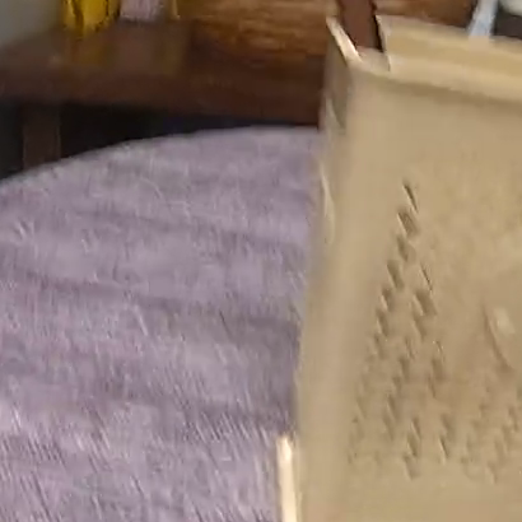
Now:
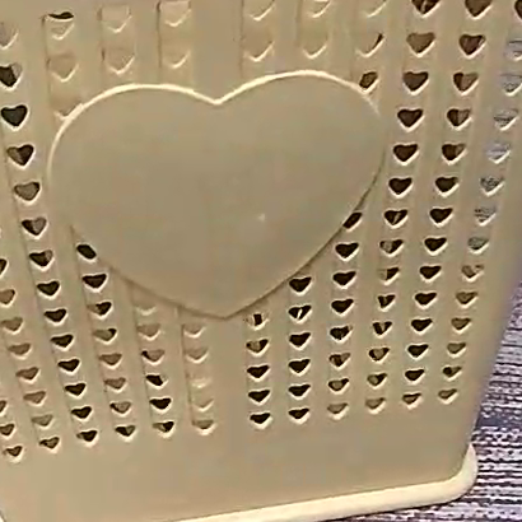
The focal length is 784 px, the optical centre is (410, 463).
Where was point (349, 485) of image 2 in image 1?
out of view
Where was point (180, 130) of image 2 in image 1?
out of view
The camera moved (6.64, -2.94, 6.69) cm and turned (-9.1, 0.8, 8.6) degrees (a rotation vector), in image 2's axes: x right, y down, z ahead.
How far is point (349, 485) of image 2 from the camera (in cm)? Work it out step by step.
Same point in image 1: out of view, so can't triangulate
Depth by eye: about 19.9 cm
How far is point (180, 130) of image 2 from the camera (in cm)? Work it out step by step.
Same point in image 1: out of view, so can't triangulate
Depth by eye: about 11.3 cm
